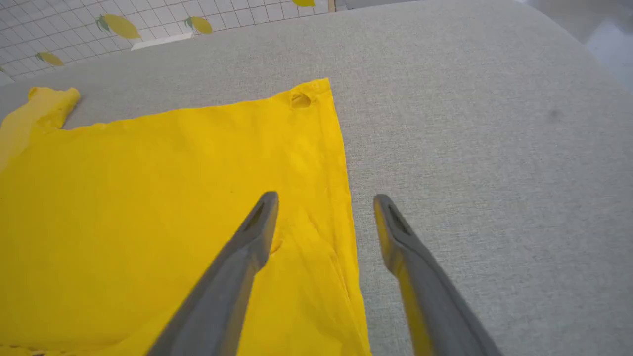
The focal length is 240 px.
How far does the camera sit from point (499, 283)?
0.16 meters

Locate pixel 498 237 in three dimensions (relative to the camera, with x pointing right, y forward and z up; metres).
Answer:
(0.128, 0.174, -0.042)

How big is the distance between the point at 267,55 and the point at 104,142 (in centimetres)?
20.3

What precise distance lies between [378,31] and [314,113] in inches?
6.49

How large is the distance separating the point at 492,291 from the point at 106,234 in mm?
294

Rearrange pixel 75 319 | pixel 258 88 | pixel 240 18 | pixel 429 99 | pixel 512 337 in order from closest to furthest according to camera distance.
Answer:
pixel 512 337 → pixel 75 319 → pixel 429 99 → pixel 258 88 → pixel 240 18

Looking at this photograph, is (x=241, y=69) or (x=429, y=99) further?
(x=241, y=69)

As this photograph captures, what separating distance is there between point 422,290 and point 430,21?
1.163ft

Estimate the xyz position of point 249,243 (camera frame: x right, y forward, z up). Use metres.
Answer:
(-0.022, 0.079, -0.021)

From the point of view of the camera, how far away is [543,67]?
25.3 cm

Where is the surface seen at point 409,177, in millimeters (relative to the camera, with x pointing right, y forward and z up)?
(73, 198, 0)

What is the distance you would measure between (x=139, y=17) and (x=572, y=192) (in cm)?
107.6

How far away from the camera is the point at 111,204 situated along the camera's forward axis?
0.21 meters

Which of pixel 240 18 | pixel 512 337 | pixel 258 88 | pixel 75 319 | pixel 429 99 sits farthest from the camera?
pixel 240 18

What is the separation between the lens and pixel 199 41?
0.35 meters

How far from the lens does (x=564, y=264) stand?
0.16m

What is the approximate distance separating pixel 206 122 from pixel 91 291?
0.545ft

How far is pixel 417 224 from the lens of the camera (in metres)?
0.18

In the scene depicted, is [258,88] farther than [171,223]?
Yes

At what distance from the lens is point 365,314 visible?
16.0cm

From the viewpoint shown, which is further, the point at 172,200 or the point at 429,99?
the point at 429,99

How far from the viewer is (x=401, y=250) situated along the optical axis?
0.263 ft

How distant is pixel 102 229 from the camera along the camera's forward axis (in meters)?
0.20
